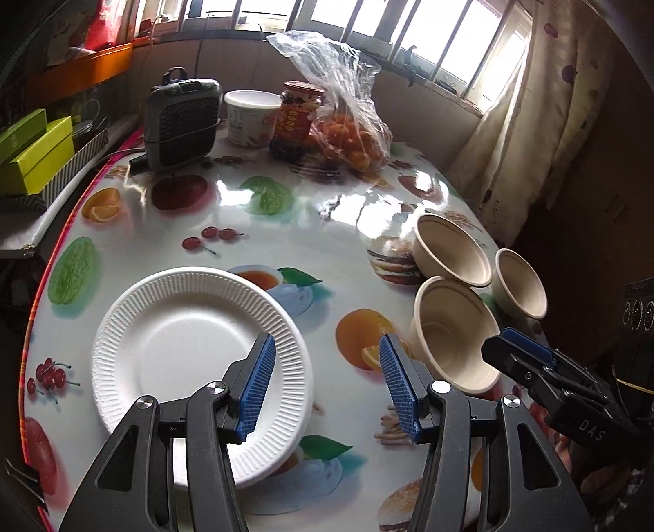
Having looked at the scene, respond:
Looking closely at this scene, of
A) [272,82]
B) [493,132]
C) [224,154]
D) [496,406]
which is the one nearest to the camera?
[496,406]

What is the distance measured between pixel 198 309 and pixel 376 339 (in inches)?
6.53

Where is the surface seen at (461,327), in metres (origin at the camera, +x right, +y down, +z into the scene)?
(0.160, 0.062, 0.259)

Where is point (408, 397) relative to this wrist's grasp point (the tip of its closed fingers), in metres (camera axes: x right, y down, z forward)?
(0.028, 0.006, -0.057)

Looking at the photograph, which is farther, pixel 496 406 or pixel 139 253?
pixel 139 253

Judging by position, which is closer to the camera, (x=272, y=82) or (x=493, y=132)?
(x=272, y=82)

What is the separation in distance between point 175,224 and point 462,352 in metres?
0.363

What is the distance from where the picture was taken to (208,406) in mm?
65

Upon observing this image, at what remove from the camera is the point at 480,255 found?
0.309 meters

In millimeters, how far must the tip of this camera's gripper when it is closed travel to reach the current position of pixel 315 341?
93

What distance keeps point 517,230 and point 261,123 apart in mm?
679

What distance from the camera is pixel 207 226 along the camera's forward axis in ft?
0.856

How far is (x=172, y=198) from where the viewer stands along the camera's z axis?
10.70 inches

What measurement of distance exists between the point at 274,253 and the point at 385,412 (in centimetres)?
19.4

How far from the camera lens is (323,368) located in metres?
0.206

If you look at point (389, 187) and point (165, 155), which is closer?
point (165, 155)

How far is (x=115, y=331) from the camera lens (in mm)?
141

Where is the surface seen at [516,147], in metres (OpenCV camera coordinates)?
(0.489, -0.325, 0.442)

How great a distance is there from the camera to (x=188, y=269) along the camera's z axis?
0.619 feet

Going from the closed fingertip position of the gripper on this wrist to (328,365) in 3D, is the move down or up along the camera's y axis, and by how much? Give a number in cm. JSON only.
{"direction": "down", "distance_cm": 4.4}

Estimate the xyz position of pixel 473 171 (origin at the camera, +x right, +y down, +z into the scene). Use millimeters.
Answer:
(487, -338, 670)

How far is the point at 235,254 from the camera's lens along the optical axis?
25.0 cm

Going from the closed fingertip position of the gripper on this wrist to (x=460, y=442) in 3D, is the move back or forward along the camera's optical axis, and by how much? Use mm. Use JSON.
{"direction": "back", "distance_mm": 82}

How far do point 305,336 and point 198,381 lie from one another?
102 millimetres

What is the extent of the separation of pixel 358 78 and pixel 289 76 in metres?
0.205

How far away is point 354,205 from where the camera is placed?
1.193ft

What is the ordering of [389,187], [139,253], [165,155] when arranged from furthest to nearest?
[389,187], [165,155], [139,253]
